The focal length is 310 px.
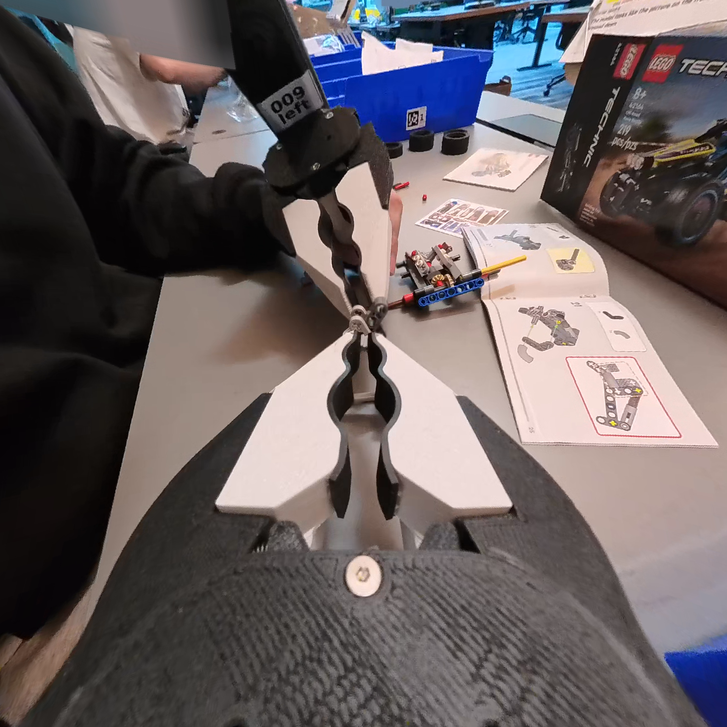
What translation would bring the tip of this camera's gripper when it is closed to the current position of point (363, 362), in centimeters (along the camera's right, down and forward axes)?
(0.0, 1.4, 7.8)

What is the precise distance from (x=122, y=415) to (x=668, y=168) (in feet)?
1.513

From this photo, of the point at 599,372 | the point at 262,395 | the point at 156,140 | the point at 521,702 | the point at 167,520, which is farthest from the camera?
the point at 156,140

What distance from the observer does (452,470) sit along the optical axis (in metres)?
0.072

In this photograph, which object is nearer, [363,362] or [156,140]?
[363,362]

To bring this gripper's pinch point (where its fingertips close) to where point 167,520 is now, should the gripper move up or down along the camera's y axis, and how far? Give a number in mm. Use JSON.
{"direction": "down", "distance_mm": 46}

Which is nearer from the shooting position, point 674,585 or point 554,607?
point 554,607

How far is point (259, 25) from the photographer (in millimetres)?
152

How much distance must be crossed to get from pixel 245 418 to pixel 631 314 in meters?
0.282

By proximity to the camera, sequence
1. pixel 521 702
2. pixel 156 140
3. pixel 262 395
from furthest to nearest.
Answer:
pixel 156 140, pixel 262 395, pixel 521 702

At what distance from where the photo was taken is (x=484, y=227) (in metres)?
0.341

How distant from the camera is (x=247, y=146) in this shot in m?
0.662

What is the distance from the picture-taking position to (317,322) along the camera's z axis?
0.876 feet

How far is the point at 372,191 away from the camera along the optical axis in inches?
7.28

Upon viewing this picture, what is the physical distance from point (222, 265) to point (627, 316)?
0.382m

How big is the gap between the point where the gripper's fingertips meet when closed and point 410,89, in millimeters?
593

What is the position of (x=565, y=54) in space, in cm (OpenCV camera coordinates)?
(26.2, -40.2, 39.6)

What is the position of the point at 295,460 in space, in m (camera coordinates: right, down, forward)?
(-0.016, 0.023, 0.073)

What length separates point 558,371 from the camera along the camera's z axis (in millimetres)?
209

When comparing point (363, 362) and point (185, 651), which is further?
point (363, 362)

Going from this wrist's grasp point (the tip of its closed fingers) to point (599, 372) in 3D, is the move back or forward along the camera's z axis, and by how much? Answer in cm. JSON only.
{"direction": "forward", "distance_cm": 5.2}

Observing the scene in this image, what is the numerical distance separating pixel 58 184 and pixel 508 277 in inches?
14.41

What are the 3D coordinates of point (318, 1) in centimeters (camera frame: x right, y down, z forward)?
(-60.9, -487.1, 410.2)

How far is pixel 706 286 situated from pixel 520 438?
210mm

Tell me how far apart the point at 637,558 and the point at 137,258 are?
45.8 cm

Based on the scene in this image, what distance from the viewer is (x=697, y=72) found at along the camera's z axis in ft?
0.690

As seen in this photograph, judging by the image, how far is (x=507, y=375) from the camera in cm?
21.0
